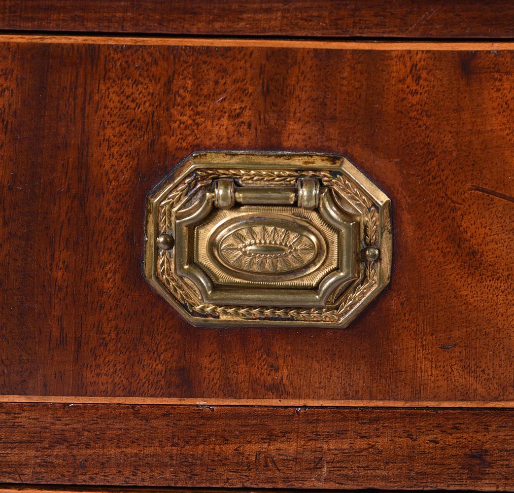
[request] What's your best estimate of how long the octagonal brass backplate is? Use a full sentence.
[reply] The physical length of the octagonal brass backplate comes to roughly 7.5 centimeters.
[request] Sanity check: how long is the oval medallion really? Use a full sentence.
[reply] The true length of the oval medallion, not its pixel size, is 3.5 centimeters.
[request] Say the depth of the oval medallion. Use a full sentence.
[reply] In camera coordinates, the oval medallion has a depth of 20.8 centimeters.
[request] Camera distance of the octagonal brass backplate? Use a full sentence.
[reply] Seen from the camera, the octagonal brass backplate lies at a depth of 20.8 centimeters.
